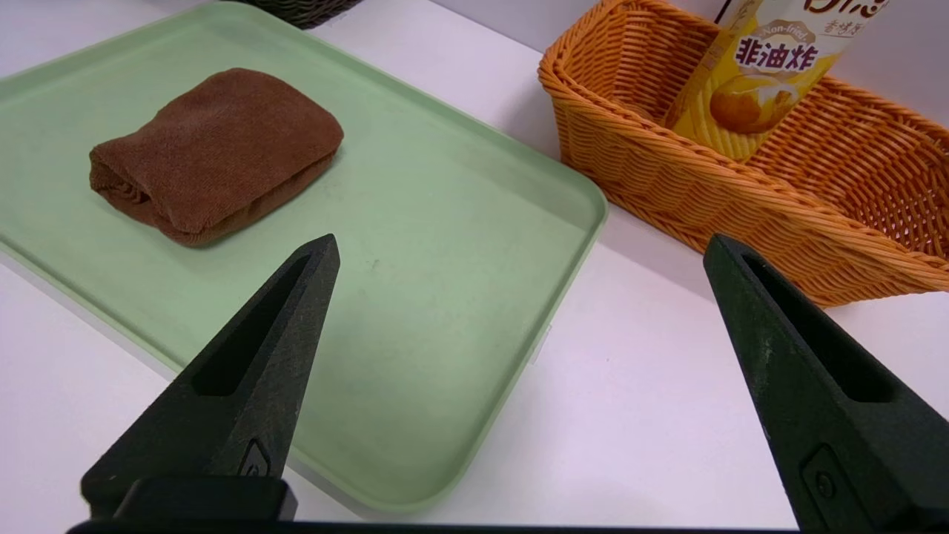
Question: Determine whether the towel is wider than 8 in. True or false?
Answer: false

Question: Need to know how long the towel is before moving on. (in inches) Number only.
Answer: 5.0

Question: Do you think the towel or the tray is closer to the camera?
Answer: towel

